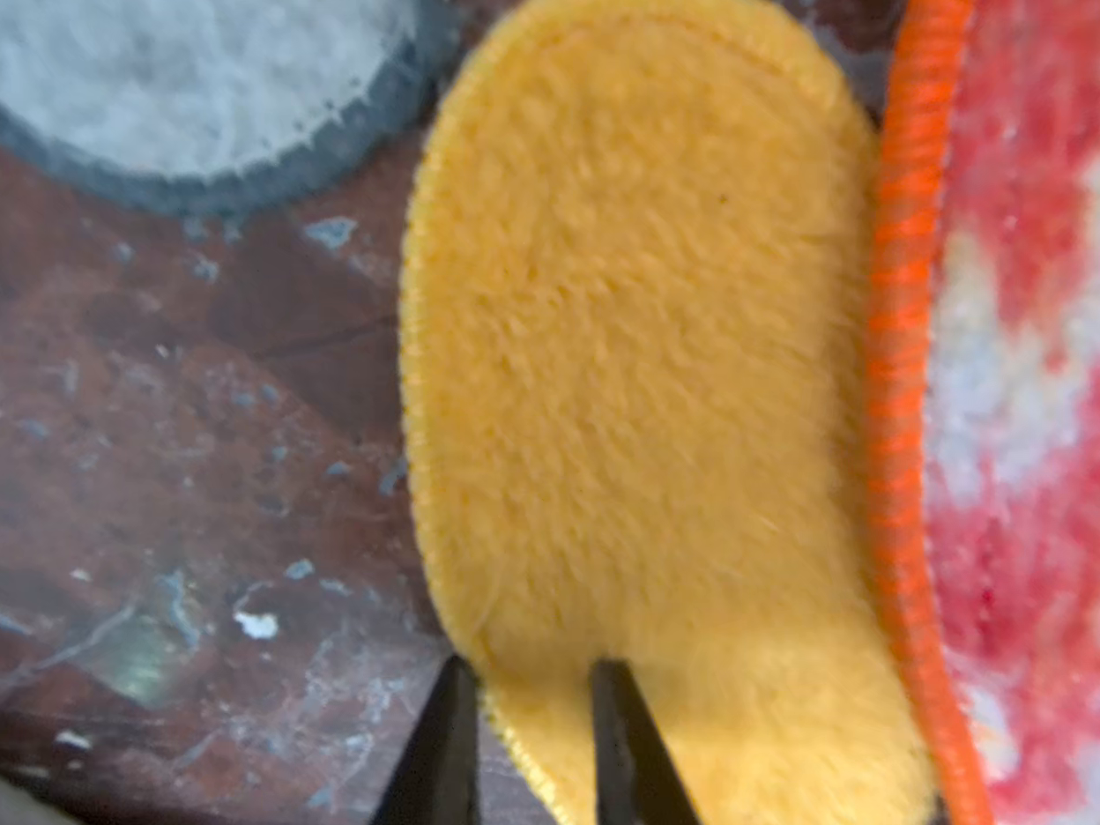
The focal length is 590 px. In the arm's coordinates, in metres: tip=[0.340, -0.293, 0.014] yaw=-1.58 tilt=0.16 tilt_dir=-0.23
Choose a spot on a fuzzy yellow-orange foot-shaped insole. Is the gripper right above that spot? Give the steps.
Fuzzy yellow-orange foot-shaped insole: pixel (635, 248)
Where the gripper would land: (542, 684)
Offset right in the picture: about 0.011 m
Offset up in the picture: about 0.066 m
Picture right, in the arm's axes = (cos(yaw), sin(yaw)) = (cos(-1.58), sin(-1.58)) = (-0.009, -1.000)
Picture up, in the arm's axes = (-sin(yaw), cos(yaw)) = (1.000, -0.009)
Move = offset right * picture right + offset up * picture up = 0.011 * (-0.009, -1.000) + 0.066 * (1.000, -0.009) = (0.066, -0.012) m
Target = tip + move = (0.340, -0.293) + (0.066, -0.012) = (0.406, -0.305) m
Distance to move = sqrt(0.066^2 + (-0.012)^2) = 0.067 m
Lined up (within 0.02 m)? 0.067 >= 0.02, so no
